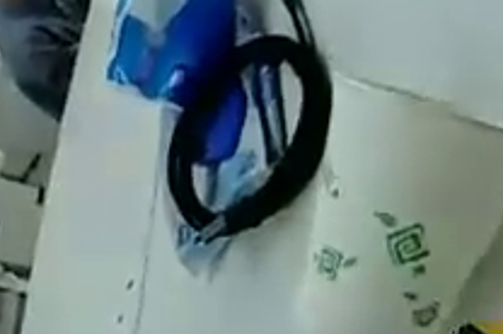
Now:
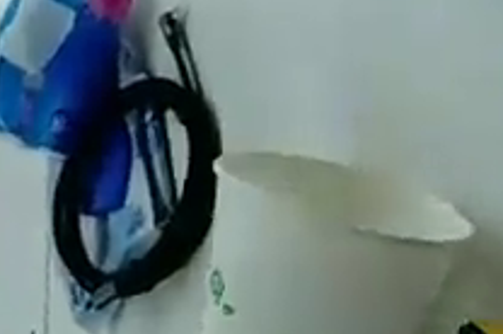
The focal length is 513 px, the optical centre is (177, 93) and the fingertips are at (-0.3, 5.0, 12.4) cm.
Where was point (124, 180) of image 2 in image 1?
[237, 128]
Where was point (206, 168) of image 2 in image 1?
[319, 111]
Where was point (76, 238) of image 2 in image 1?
[187, 182]
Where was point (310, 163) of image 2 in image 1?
[415, 91]
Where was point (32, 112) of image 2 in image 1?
[152, 67]
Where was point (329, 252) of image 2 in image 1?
[425, 131]
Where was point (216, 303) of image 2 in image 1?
[327, 190]
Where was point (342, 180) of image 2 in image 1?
[441, 106]
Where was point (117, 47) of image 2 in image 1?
[233, 11]
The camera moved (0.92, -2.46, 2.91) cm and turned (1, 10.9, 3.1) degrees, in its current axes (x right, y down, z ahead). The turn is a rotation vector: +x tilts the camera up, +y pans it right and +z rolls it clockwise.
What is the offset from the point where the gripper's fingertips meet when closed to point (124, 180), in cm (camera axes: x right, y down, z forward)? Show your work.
Same point in image 1: (237, 128)
Lens distortion: small
Corrected for the turn = (237, 128) rotated by (-1, -10.9, -3.1) degrees = (141, 136)
Parallax in y = 136 − 180 = -44 px
Pixels from centre = 136 − 93 = 43 px
Depth = (focal length × move down − pixels from centre × move ahead) ÷ parallax = (513 × (-2.46) − 43 × 2.91) ÷ (-44) = (-1261.98 − 125.13) ÷ (-44) = -1387.11 ÷ (-44) = 31.5 cm
Right of the camera = (x − centre x) × depth ÷ focal length = (124 − 177) × 31.5 ÷ 513 = -3.3 cm
Down from the camera = (y − centre y) × depth ÷ focal length = (180 − 93) × 31.5 ÷ 513 = 5.3 cm
From the fingertips = (right, down, depth) − fingertips = (-3.3, 5.3, 31.5) − (-0.3, 5.0, 12.4) = (-3.0, 0.3, 19.1) cm
If I closed now, would that point be between the fingertips? no
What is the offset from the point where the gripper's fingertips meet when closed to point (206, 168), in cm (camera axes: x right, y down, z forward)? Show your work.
Same point in image 1: (319, 111)
Lens distortion: small
Corrected for the turn = (319, 111) rotated by (-1, -10.9, -3.1) degrees = (219, 114)
Parallax in y = 114 − 168 = -54 px
Pixels from centre = 114 − 93 = 21 px
Depth = (focal length × move down − pixels from centre × move ahead) ÷ parallax = (513 × (-2.46) − 21 × 2.91) ÷ (-54) = (-1261.98 − 61.11) ÷ (-54) = -1323.09 ÷ (-54) = 24.5 cm
Right of the camera = (x − centre x) × depth ÷ focal length = (206 − 177) × 24.5 ÷ 513 = 1.4 cm
Down from the camera = (y − centre y) × depth ÷ focal length = (168 − 93) × 24.5 ÷ 513 = 3.6 cm
From the fingertips = (right, down, depth) − fingertips = (1.4, 3.6, 24.5) − (-0.3, 5.0, 12.4) = (1.7, -1.4, 12.1) cm
If I closed now, would that point be between the fingertips? no
